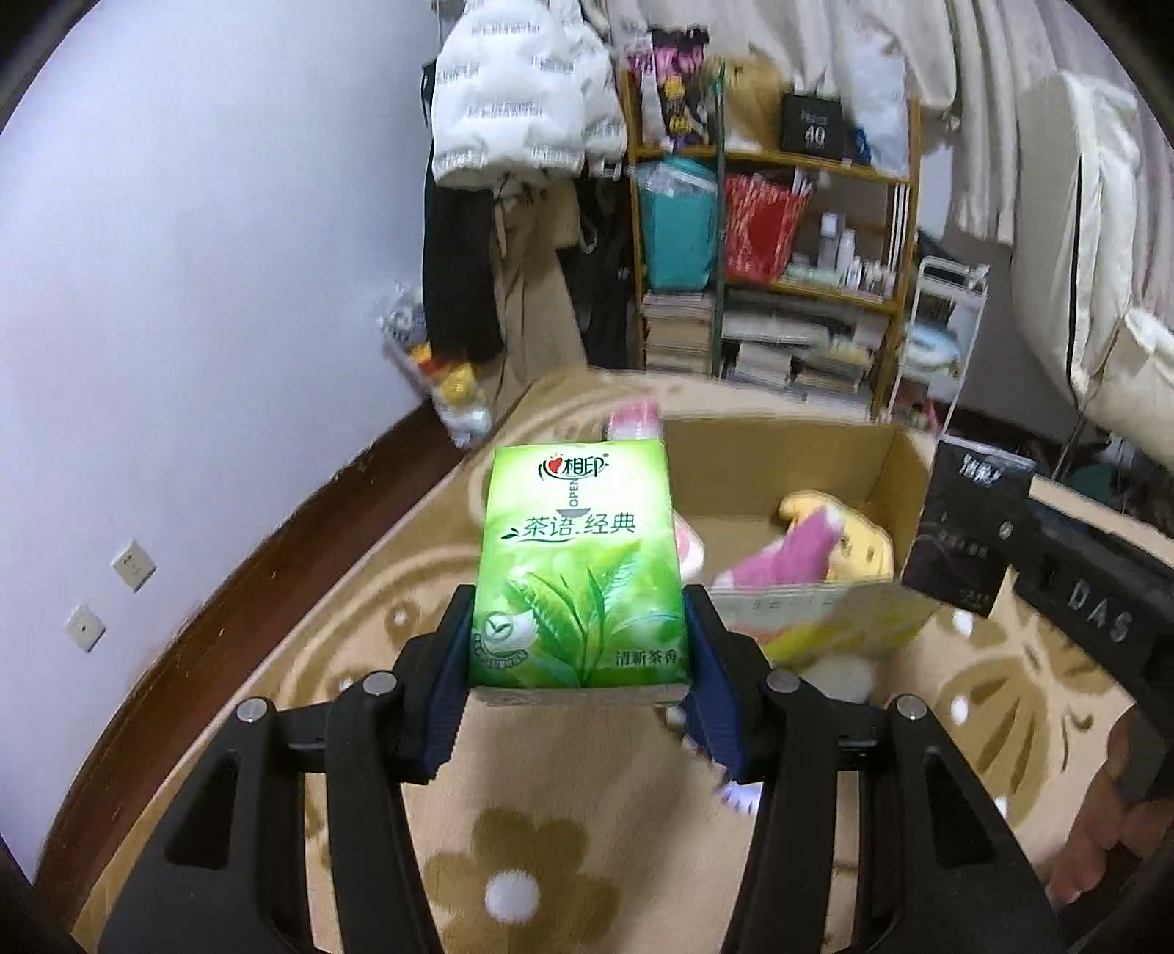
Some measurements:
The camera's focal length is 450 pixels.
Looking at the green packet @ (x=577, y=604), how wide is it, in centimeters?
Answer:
4.8 cm.
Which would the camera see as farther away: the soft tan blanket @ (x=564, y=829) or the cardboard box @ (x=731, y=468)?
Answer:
The cardboard box.
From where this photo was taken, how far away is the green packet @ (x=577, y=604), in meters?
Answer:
0.101 m.
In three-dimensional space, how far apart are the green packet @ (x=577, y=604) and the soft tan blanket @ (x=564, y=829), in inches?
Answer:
8.5 in.
